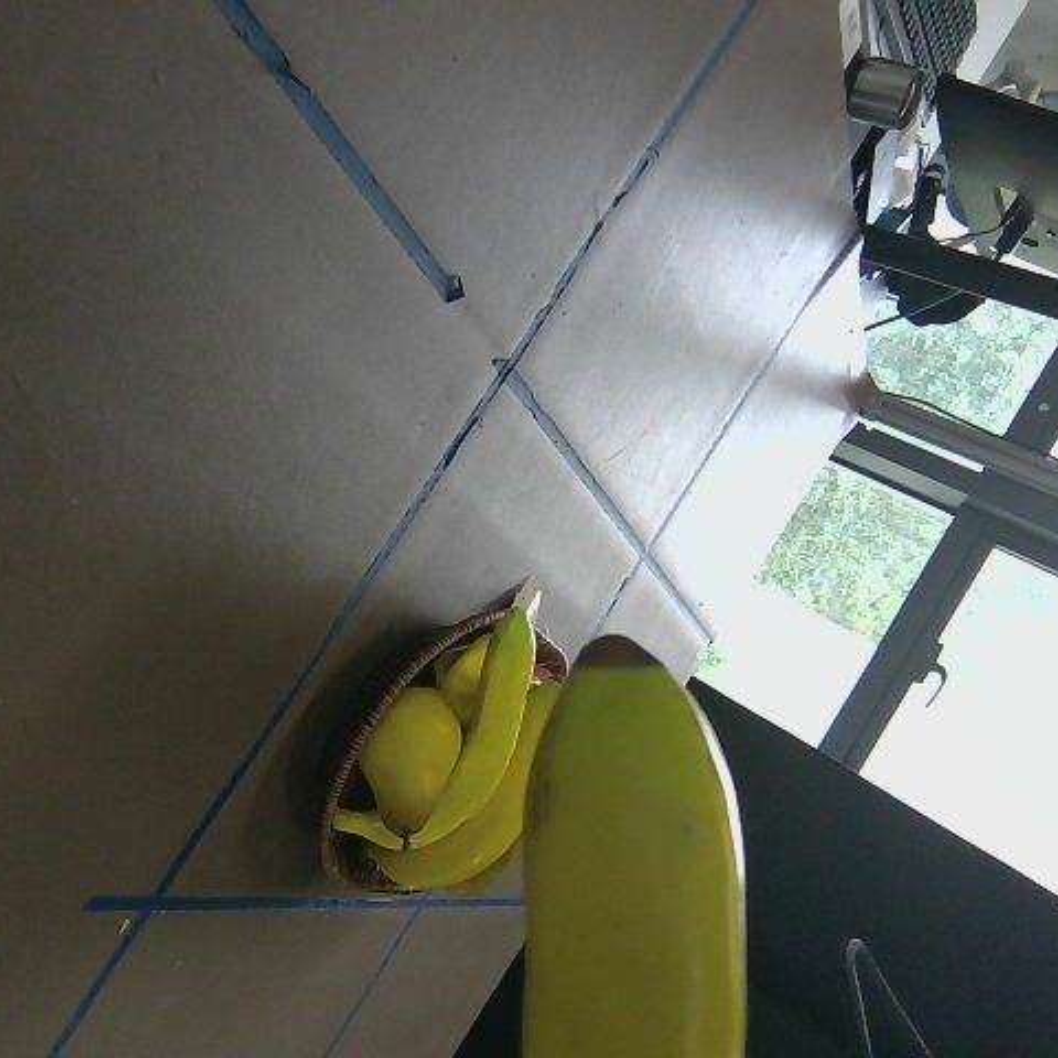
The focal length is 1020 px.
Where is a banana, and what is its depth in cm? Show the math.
Pixel: (635, 893)
Edges: (525, 847), (739, 847)
Span in pixels = 739 - 525 = 214 px
Actual span ≈ 3.0 cm
Distance from the camera = focal length · actual span / span in pixels = 1020 · 3.0 / 214 = 14.3 cm
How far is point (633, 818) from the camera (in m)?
0.137
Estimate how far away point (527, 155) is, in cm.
57.0
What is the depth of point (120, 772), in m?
0.543
